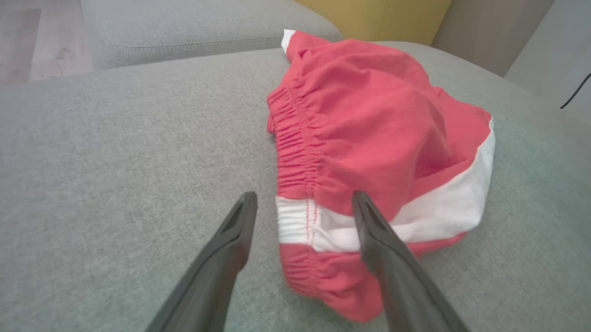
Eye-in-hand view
1. Order point x=220, y=204 and point x=365, y=232 by distance to the camera: which is closest?
Point x=365, y=232
2. Estimate depth: point x=148, y=158.
16.0 cm
3. Range to point x=179, y=124?
18.9 cm
4. What's the distance to point x=459, y=107 from the camera position?
25.2 cm
5. i need the depth for point x=464, y=7
71.3 cm
6. does point x=469, y=189 sit further than 7 cm away from the lens
(Y/N)
Y
